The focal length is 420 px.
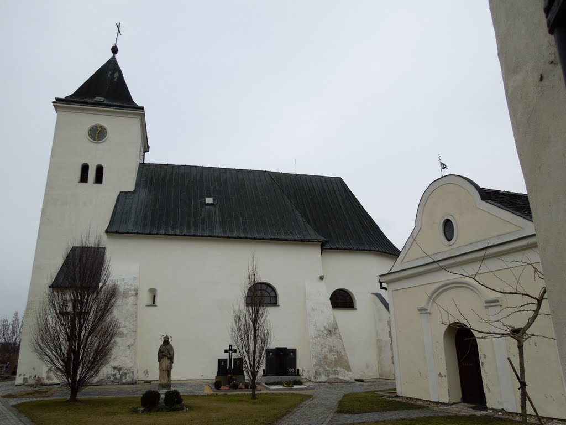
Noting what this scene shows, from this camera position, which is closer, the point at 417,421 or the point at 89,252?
the point at 417,421

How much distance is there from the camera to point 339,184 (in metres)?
28.8

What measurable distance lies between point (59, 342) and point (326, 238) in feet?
48.1

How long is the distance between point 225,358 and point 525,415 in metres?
15.6

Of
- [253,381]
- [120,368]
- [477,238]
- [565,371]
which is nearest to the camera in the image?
[565,371]

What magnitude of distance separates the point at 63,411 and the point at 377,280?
1646 centimetres

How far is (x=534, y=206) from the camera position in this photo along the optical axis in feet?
8.68

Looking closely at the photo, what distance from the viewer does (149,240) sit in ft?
67.4

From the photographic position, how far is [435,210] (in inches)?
512

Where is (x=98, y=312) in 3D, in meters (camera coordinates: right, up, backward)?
(-5.82, -3.16, -13.30)

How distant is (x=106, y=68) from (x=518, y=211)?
80.0 feet

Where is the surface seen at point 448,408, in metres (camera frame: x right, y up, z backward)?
(4.48, -5.30, -11.43)

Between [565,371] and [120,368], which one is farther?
[120,368]

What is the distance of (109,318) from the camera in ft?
51.9

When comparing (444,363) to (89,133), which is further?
(89,133)

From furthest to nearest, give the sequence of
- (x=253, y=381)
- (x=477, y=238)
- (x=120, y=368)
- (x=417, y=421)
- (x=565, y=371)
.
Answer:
(x=120, y=368) > (x=253, y=381) > (x=477, y=238) > (x=417, y=421) > (x=565, y=371)

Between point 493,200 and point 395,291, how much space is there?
4.66 metres

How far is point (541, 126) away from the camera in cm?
259

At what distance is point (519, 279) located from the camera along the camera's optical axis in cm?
1014

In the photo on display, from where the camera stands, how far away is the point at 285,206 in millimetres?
24531

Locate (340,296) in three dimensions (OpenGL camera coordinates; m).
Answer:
(3.10, -4.53, -22.86)

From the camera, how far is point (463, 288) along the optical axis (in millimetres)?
11766

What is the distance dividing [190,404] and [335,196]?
17791 mm
